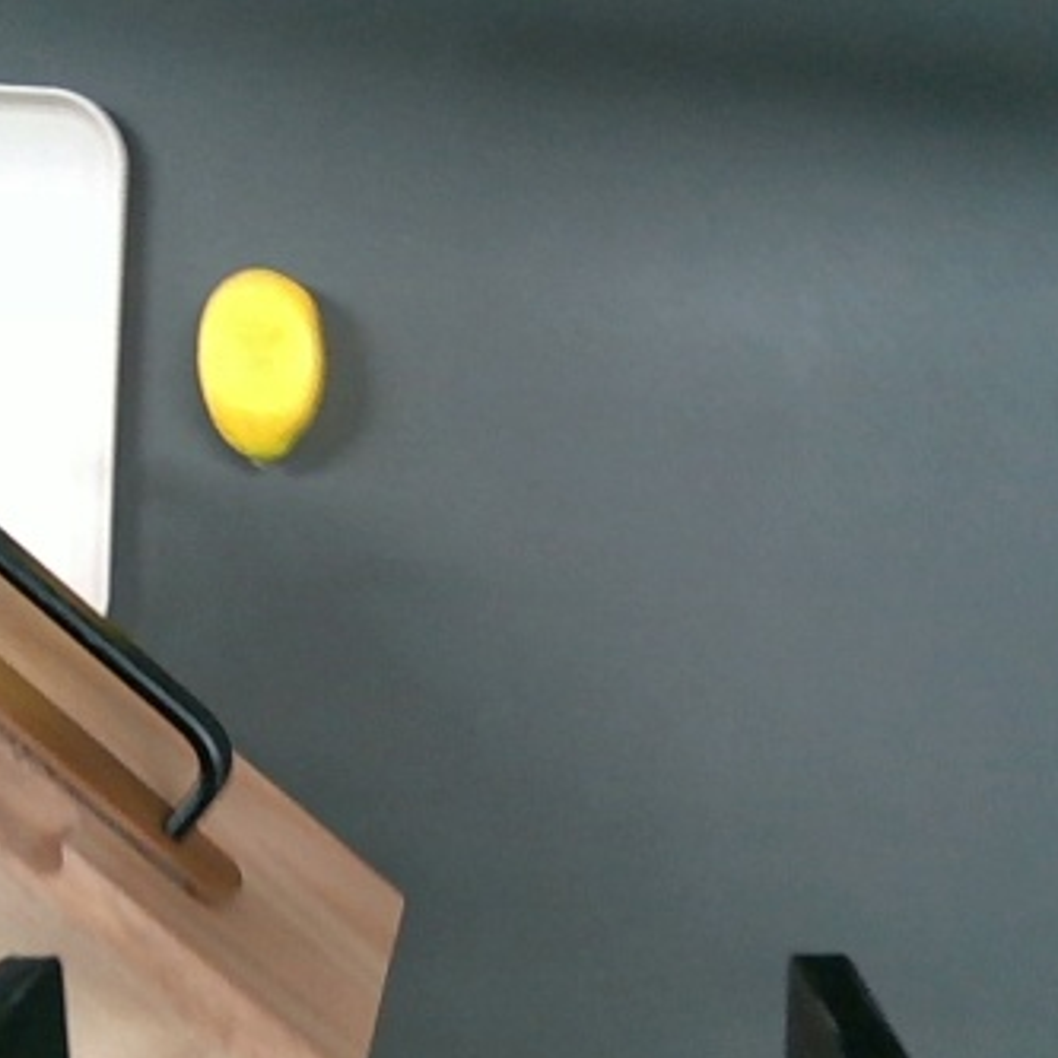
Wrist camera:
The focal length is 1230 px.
The estimate for the length of the yellow lemon at (262,363) is 3.3 inches.
The true width of the yellow lemon at (262,363) is 2.1 inches.
Checking the yellow lemon at (262,363) against the handle at (84,633), the one with less depth is the handle.
